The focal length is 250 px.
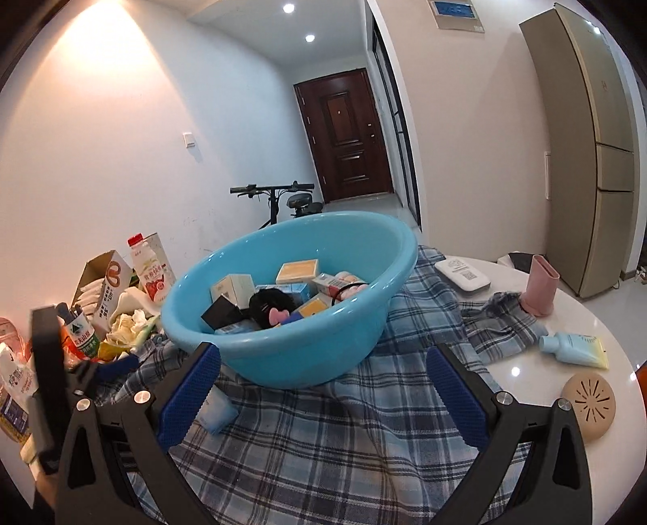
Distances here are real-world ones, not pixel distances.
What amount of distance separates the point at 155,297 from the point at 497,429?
0.62 m

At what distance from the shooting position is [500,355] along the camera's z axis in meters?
0.21

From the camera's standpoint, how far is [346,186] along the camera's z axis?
3.89 metres

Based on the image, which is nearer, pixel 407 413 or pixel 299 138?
pixel 407 413

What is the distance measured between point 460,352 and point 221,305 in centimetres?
27.6

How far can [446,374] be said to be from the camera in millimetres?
88

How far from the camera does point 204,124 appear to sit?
126.6 centimetres

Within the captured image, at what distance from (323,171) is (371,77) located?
1756mm

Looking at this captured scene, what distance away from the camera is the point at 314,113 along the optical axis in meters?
3.35

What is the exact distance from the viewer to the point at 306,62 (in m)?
2.76

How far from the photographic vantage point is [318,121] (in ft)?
11.19

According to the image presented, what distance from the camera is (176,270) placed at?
107.4 centimetres

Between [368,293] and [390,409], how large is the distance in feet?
0.40

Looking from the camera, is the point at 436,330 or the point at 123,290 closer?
the point at 436,330

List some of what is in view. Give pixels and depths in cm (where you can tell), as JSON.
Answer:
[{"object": "blue basin", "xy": [291, 351]}, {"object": "round beige disc", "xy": [588, 406]}, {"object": "light blue tube", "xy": [571, 349]}, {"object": "pink holder", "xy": [540, 284]}, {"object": "strawberry milk bottle", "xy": [151, 272], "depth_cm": 46.3}]

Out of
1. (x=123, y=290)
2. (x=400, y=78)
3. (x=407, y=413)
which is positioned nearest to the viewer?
(x=407, y=413)

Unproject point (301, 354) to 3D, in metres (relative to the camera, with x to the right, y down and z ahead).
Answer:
(-0.017, 0.065, 0.189)

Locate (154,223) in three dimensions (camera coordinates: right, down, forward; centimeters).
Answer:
(-78.8, -22.9, 94.6)
